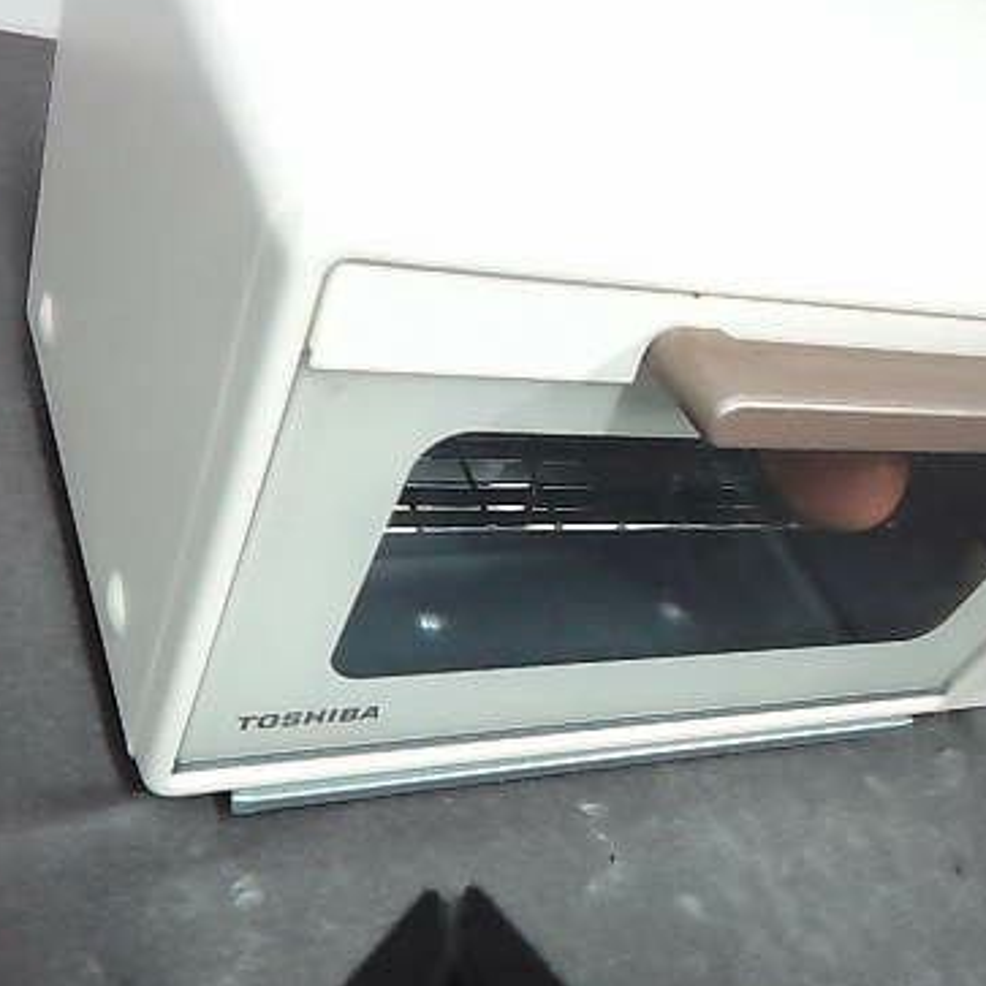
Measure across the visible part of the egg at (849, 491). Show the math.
Actual size ~ 3.3 cm
Endpoints: (775, 491), (905, 491)
Size in the image = 905 - 775 = 130 px
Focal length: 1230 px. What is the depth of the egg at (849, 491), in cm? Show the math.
Depth = focal length * actual size / size in the image = 1230 * 3.3 / 130 = 31.2 cm
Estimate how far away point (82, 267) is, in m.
0.35
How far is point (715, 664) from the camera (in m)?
0.38
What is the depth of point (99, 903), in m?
0.33
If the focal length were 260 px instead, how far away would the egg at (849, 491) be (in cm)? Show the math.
Depth = focal length * actual size / size in the image = 260 * 3.3 / 130 = 6.6 cm
